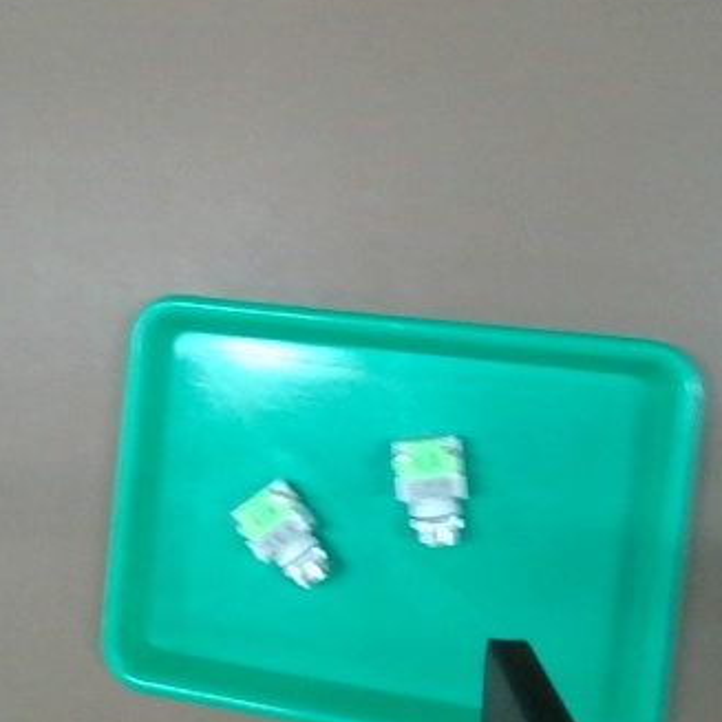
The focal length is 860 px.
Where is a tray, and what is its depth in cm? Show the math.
Pixel: (612, 489)
Endpoints: (115, 505), (684, 560)
Size in the image = √((684 - 115)² + (560 - 505)²) = 572 px
Physical size ≈ 34.0 cm
Depth = focal length · physical size / size in the image = 860 · 34.0 / 572 = 51.1 cm
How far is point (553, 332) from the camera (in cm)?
49.1
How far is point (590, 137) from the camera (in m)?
0.508
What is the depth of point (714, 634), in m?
0.497
